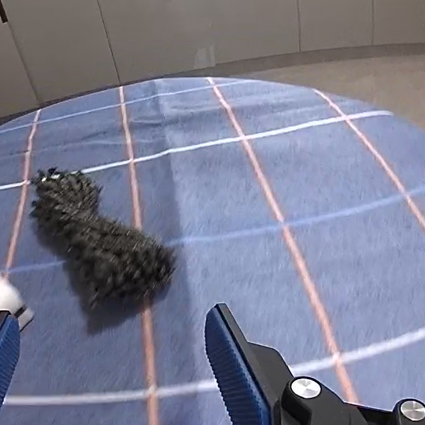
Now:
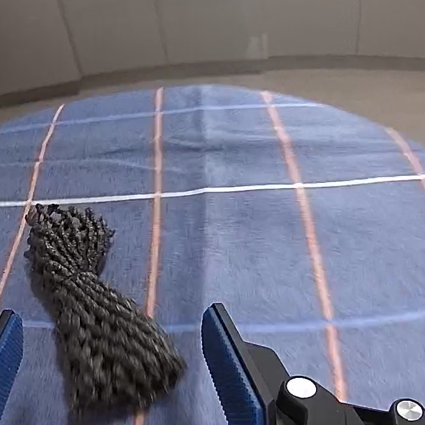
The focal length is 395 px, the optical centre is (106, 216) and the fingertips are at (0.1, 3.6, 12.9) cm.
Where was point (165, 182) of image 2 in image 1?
[136, 151]
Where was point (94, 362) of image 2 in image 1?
[104, 254]
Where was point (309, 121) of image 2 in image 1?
[247, 92]
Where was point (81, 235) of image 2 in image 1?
[77, 187]
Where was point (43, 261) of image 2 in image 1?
[50, 208]
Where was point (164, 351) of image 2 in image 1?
[157, 245]
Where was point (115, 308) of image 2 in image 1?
[113, 227]
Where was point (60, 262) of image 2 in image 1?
[64, 206]
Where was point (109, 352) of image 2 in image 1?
[114, 248]
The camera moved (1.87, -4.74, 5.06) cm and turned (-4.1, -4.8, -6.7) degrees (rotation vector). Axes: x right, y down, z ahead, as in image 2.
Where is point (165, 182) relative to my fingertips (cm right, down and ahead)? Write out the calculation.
Same point in image 1: (136, 151)
Lens distortion: small
Corrected for the turn = (136, 151) rotated by (4.1, 4.8, 6.7) degrees = (179, 127)
Shift in y = 127 - 182 = -55 px
Pixels from centre = 127 - 216 = -89 px
Depth = (focal length * move down - pixels from centre * move ahead) / shift = (395 * (-4.74) - (-89) * 5.06) / (-55) = (-1872.3 - (-450.34)) / (-55) = -1421.96 / (-55) = 25.9 cm
Right of the camera = (x - centre x) * depth / focal length = (165 - 106) * 25.9 / 395 = 3.9 cm
Down from the camera = (y - centre y) * depth / focal length = (182 - 216) * 25.9 / 395 = -2.2 cm
From the fingertips = (right, down, depth) - fingertips = (3.9, -2.2, 25.9) - (0.1, 3.6, 12.9) = (3.8, -5.8, 13.0) cm
Between the fingers? no
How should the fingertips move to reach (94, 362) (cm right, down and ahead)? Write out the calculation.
Same point in image 1: (104, 254)
Lens distortion: small
Corrected for the turn = (104, 254) rotated by (4.1, 4.8, 6.7) degrees = (134, 227)
Shift in y = 227 - 362 = -135 px
Pixels from centre = 227 - 216 = 11 px
Depth = (focal length * move down - pixels from centre * move ahead) / shift = (395 * (-4.74) - 11 * 5.06) / (-135) = (-1872.3 - 55.66) / (-135) = -1927.96 / (-135) = 14.3 cm
Right of the camera: about -0.4 cm
Down from the camera: about 5.5 cm
From the fingertips = (right, down, depth) - fingertips = (-0.4, 5.5, 14.3) - (0.1, 3.6, 12.9) = (-0.5, 1.9, 1.4) cm
Between the fingers? no
